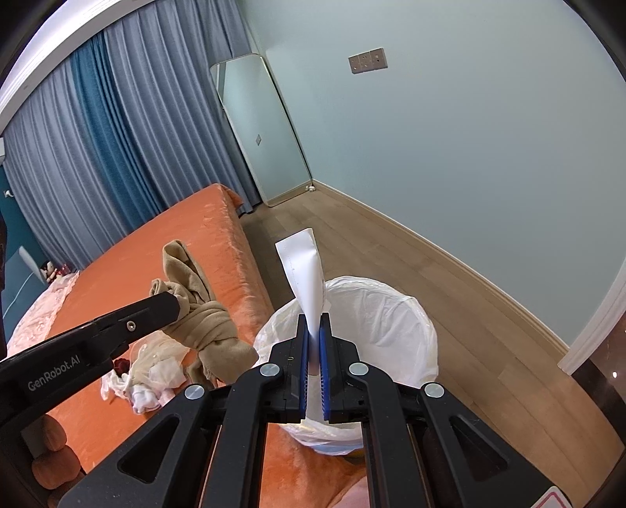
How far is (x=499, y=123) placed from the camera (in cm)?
46.1

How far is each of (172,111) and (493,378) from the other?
253.2 cm

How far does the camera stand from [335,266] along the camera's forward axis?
125.5 cm

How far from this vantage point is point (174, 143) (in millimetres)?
1589

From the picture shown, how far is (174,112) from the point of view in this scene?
1454 mm

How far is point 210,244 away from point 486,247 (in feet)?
3.277

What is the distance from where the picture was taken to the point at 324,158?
5.646 ft

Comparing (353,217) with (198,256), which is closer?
(198,256)

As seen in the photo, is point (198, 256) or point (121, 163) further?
point (121, 163)

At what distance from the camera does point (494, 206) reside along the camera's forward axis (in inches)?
25.30

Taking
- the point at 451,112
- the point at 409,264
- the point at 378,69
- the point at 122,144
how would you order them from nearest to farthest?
the point at 451,112
the point at 378,69
the point at 409,264
the point at 122,144

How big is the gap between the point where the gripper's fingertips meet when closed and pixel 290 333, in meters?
0.259

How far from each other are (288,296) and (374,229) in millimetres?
647

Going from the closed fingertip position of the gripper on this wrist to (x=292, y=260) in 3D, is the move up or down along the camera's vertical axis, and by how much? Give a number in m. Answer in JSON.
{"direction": "up", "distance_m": 0.038}

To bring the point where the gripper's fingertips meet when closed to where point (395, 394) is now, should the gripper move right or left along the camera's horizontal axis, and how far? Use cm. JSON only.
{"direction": "right", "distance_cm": 2.4}

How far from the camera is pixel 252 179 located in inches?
79.57

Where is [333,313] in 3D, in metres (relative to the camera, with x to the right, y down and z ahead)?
(0.034, 0.090, 0.426)

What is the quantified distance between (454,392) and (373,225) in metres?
1.050

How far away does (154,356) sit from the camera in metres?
0.337

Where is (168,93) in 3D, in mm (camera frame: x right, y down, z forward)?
(-1183, -1378, 1342)

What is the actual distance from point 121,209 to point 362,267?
2.016m

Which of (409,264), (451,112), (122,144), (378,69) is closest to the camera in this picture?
(451,112)

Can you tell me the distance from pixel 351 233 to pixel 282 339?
3.787ft

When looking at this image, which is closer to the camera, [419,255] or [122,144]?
[419,255]

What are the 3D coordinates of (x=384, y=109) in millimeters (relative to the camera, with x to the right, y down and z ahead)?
(308, -673, 883)

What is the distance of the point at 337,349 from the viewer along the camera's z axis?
3.69 inches

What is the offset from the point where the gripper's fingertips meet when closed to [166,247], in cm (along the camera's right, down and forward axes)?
(-11.0, -4.8, 2.7)
